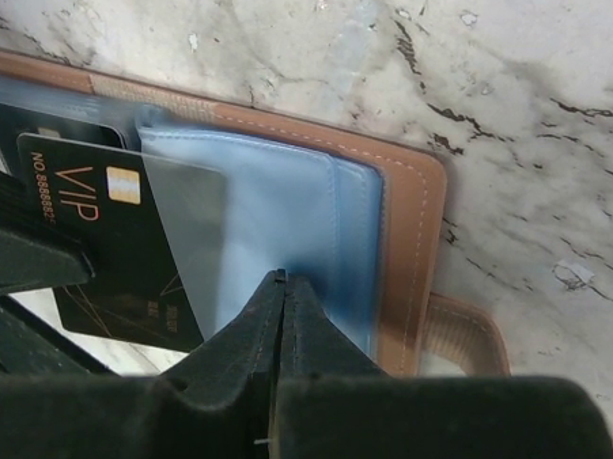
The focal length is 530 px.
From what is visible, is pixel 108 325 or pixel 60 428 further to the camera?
pixel 108 325

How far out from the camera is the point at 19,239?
14.5 cm

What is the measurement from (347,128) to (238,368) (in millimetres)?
59

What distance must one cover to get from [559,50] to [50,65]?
0.135 m

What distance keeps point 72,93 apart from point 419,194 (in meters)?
0.102

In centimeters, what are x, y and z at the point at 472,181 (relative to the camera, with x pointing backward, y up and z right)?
(-11.0, 1.0, 3.4)

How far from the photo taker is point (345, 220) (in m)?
0.126

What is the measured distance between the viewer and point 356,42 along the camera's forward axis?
0.342ft

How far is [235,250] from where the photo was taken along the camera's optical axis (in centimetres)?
15.0

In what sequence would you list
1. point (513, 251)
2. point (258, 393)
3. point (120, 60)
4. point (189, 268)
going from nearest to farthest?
point (258, 393)
point (513, 251)
point (120, 60)
point (189, 268)

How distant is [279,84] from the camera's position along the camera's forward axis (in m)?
0.120

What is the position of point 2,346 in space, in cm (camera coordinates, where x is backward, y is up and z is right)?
(-37.3, -8.2, -21.2)

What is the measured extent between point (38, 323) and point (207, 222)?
22.3cm

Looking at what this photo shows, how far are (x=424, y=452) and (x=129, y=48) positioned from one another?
0.434ft

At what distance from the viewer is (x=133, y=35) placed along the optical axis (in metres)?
0.133

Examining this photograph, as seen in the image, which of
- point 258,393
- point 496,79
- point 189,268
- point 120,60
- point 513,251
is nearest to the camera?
point 258,393

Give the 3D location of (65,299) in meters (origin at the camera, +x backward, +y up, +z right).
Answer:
(-0.180, -0.023, -0.081)

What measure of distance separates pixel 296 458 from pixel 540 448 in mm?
14

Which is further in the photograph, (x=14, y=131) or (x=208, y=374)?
(x=14, y=131)

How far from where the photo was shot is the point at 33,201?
150 mm

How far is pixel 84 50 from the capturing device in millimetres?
146

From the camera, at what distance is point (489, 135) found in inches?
4.01

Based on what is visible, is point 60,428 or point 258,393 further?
point 258,393
